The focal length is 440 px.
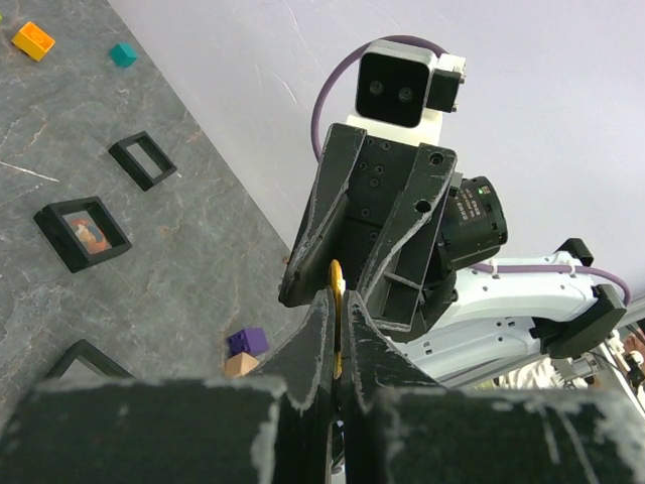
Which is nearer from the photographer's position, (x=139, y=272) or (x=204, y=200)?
(x=139, y=272)

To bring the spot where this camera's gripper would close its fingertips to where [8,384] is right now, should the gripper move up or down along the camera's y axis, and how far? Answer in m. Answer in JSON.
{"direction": "down", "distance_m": 0.094}

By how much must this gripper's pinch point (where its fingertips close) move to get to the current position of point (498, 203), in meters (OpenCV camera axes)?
(0.123, -0.047, 0.163)

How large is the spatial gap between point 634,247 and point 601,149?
186 mm

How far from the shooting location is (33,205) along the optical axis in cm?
45.2

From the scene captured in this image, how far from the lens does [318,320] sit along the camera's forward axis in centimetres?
11.0

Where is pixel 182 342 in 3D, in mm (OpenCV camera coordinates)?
(-163, 118, 518)

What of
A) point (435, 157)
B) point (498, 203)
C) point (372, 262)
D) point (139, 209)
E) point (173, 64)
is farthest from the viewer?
point (173, 64)

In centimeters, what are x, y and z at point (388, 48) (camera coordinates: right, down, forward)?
(3.8, -11.0, 24.5)

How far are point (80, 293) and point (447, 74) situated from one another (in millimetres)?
398

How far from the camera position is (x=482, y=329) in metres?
0.507

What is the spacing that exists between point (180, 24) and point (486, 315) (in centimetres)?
71.6

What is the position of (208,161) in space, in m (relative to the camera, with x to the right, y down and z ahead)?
(-0.196, -0.138, 0.760)

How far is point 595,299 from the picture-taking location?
43.1 centimetres

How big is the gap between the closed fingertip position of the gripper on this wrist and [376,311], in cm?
7.1

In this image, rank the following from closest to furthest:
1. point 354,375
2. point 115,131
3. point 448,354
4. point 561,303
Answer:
point 354,375, point 561,303, point 448,354, point 115,131

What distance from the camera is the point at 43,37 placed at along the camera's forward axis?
549 millimetres

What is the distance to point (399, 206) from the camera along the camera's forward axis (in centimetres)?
21.5

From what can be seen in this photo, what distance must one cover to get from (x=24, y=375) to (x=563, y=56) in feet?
2.554

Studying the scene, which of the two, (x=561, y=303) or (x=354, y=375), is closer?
(x=354, y=375)

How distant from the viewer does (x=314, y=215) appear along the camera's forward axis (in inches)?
8.16

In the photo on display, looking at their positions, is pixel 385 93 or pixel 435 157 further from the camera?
pixel 385 93

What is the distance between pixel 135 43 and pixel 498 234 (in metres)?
0.719

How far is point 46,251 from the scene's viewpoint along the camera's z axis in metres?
0.437

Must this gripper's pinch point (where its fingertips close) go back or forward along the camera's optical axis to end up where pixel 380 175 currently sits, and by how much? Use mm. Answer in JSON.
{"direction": "forward", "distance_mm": 99}

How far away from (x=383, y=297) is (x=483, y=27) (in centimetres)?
60.8

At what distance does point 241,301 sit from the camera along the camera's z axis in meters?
0.640
